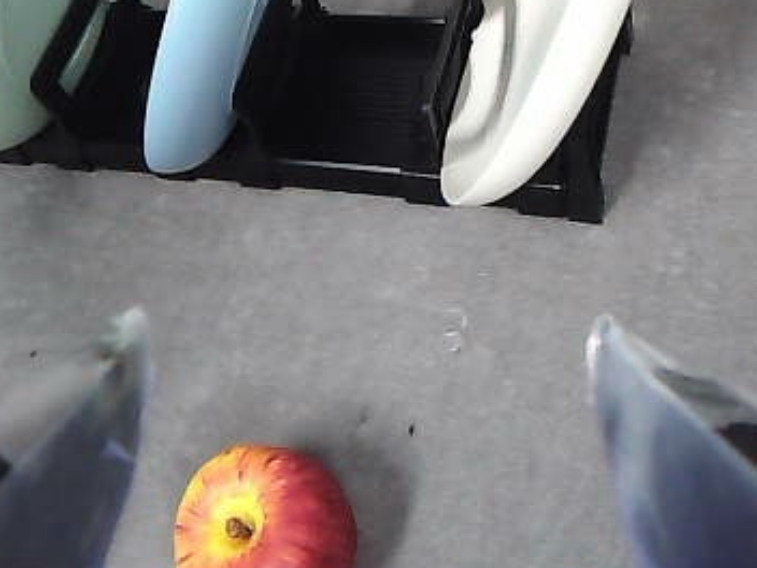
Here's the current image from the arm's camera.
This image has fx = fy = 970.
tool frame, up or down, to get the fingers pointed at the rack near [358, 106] down
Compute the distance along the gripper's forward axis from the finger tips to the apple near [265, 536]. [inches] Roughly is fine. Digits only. 7
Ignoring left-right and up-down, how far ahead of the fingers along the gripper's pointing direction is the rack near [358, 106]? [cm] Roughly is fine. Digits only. 40
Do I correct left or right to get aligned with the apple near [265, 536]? left
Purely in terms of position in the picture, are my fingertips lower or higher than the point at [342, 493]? higher
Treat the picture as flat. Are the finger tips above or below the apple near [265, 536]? above
